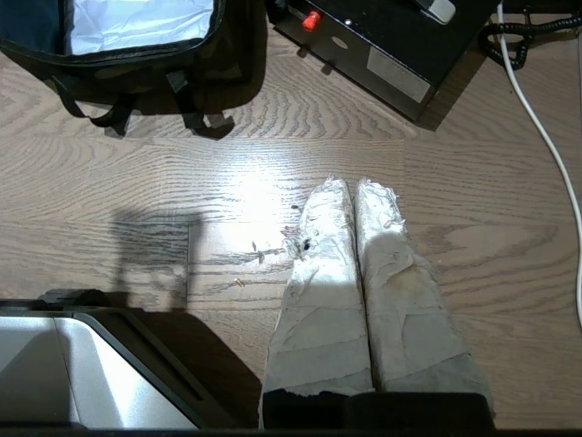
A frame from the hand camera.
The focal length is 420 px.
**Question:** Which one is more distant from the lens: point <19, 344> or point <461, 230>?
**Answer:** point <461, 230>

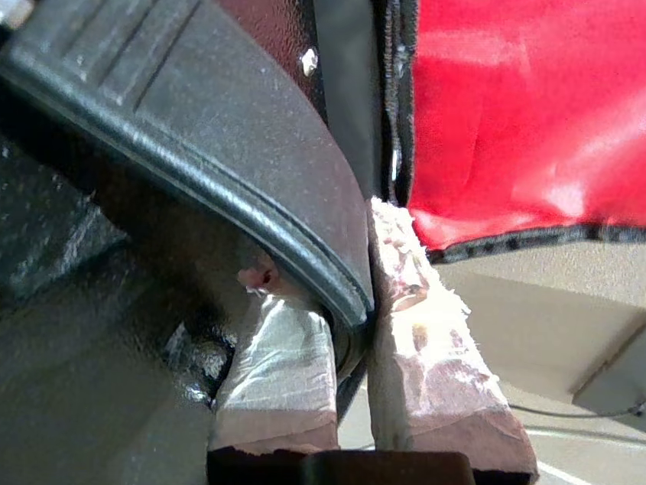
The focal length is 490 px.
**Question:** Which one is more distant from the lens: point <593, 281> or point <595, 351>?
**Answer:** point <595, 351>

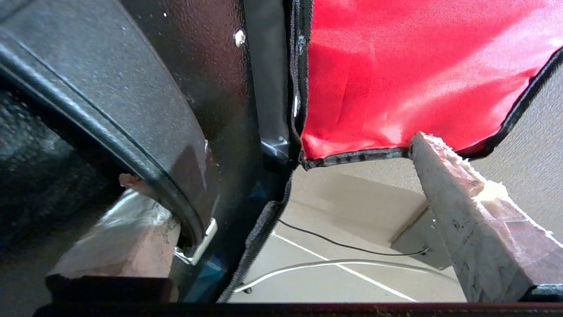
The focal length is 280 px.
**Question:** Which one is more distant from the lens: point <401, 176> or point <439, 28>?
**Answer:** point <401, 176>

